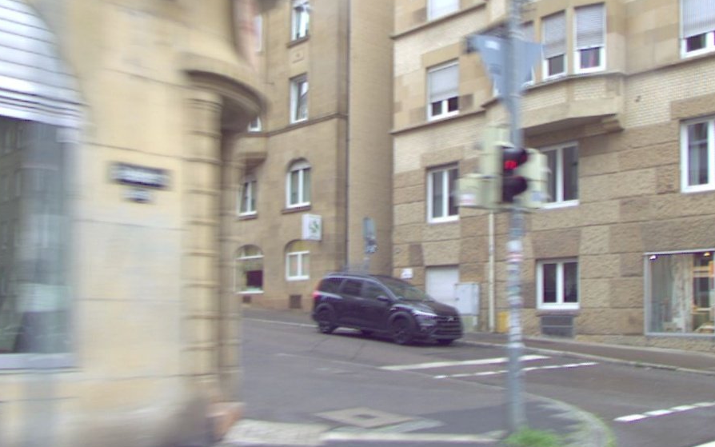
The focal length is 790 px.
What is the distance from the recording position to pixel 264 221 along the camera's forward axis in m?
32.7

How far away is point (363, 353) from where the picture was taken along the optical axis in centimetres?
1685

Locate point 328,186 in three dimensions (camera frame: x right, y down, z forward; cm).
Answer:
(-112, -131, 3003)

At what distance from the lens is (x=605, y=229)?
21.8m

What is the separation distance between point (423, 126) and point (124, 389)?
2135cm

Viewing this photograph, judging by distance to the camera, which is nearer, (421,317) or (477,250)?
(421,317)

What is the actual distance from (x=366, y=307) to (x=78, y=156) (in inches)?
569

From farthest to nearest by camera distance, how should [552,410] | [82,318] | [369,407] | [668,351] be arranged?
[668,351]
[552,410]
[369,407]
[82,318]

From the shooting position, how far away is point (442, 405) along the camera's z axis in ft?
31.2

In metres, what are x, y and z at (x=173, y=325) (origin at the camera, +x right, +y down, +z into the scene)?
(-1.58, 0.84, 6.68)

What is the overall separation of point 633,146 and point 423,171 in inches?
284

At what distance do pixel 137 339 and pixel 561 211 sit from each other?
18.1 metres

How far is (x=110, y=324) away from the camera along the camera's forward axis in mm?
6261

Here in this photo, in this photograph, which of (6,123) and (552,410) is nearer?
(6,123)

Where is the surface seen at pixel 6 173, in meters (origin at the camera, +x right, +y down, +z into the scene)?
(-2.79, -0.38, 6.16)

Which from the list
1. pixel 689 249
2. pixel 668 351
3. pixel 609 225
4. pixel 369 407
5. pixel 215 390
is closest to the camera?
pixel 215 390

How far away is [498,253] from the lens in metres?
24.2

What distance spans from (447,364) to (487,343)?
14.4 ft

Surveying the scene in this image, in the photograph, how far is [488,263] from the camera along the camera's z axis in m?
24.5

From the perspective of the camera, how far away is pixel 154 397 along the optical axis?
6.49 meters

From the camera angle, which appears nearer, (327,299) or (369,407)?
(369,407)

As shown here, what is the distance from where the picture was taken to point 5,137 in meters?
6.29

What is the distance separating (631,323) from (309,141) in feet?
47.6
